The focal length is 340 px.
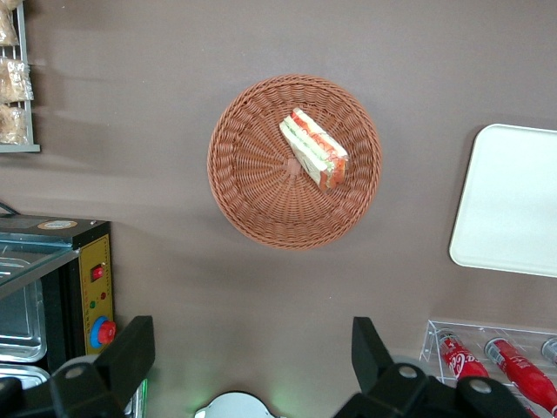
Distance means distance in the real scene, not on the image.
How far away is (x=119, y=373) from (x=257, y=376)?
670 millimetres

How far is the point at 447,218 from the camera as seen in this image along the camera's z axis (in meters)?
0.63

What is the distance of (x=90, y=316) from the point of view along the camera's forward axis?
1.975 ft

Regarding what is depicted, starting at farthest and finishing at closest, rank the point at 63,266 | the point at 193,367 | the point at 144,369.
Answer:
the point at 193,367, the point at 63,266, the point at 144,369

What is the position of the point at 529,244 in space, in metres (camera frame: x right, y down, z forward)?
(0.470, 0.058, 0.634)

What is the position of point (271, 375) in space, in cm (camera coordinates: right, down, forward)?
(-2.1, 34.6, 71.8)

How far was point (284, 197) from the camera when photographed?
24.59 inches

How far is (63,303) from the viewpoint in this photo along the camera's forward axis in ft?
1.79

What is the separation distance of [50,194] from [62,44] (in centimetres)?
27.5

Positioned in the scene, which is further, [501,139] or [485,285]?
[485,285]

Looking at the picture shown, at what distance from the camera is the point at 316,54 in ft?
1.91

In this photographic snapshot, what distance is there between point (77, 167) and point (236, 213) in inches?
12.72

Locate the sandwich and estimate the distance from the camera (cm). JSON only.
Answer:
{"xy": [314, 149], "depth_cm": 51.6}

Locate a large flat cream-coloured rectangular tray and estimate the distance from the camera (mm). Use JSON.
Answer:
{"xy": [507, 205], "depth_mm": 621}

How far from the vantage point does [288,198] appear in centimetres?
62.5

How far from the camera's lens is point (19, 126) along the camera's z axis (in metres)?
0.60

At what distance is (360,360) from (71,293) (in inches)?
22.44

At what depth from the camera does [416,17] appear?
0.56m

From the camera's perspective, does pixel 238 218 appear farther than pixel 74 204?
No
